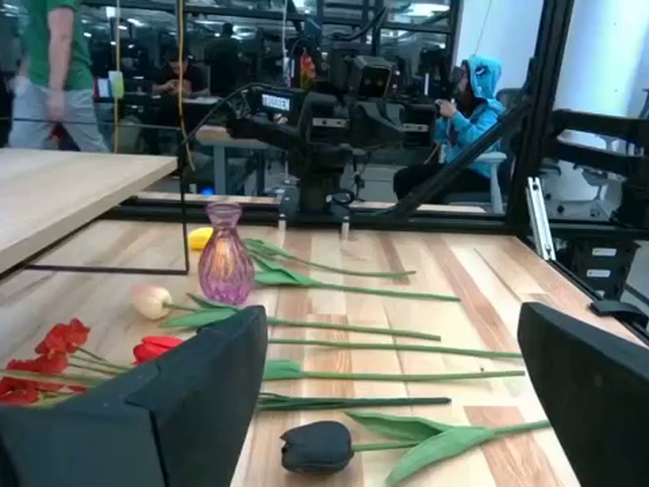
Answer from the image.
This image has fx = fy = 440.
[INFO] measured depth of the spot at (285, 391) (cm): 36.6
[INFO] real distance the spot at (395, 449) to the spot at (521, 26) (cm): 456.5
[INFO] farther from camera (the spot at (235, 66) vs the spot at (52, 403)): spot at (235, 66)
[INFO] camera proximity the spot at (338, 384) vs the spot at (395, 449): spot at (395, 449)
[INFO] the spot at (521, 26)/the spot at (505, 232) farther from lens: spot at (521, 26)
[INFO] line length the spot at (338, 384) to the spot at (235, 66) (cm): 433.7
